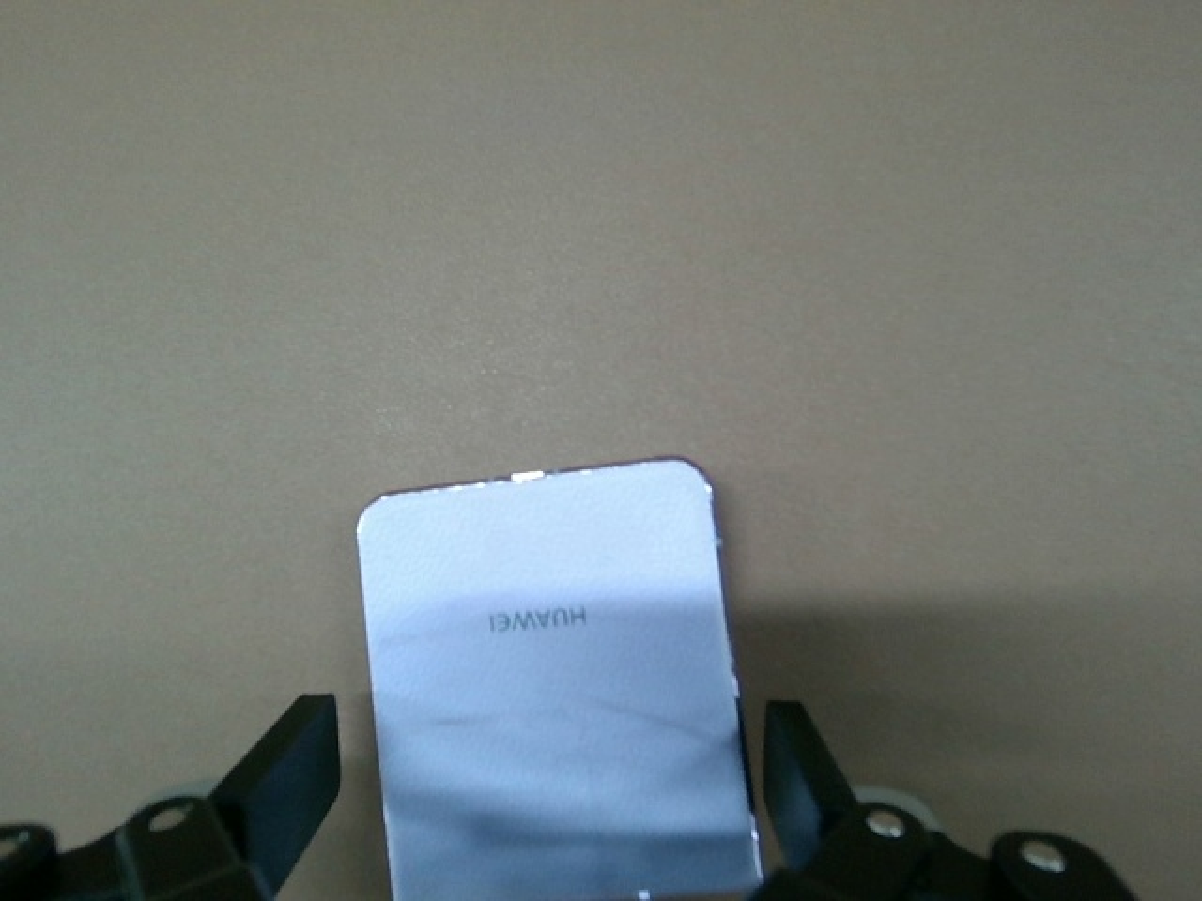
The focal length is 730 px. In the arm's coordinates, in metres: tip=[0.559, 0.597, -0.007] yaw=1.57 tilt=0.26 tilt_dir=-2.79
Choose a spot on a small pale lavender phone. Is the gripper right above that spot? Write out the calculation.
Small pale lavender phone: at (549, 676)
Spot straight below the gripper: (557, 717)
Error right in the picture ~ 0.001 m
Error up in the picture ~ 0.012 m
Picture right, in the arm's axes = (cos(yaw), sin(yaw)) = (cos(1.57), sin(1.57)) = (0.001, 1.000)
Picture up, in the arm's axes = (-sin(yaw), cos(yaw)) = (-1.000, 0.001)
Move = error right * picture right + error up * picture up = 0.001 * (0.001, 1.000) + 0.012 * (-1.000, 0.001) = (-0.012, 0.001) m
Goal = tip + move = (0.559, 0.597) + (-0.012, 0.001) = (0.547, 0.598) m
Length of the move = sqrt((-0.012)**2 + 0.001**2) = 0.012 m
Lined up (within 0.02 m)? 0.012 < 0.02, so yes
